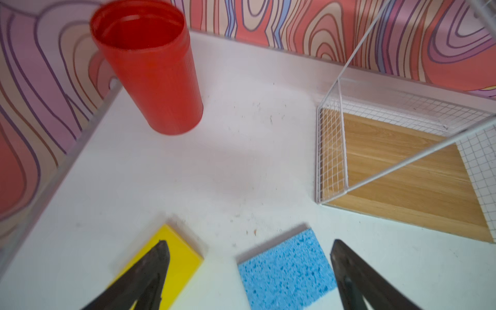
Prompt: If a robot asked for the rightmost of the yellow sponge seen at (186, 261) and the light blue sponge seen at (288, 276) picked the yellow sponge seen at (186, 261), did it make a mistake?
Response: yes

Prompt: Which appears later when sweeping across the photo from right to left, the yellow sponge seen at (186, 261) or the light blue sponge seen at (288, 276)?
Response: the yellow sponge

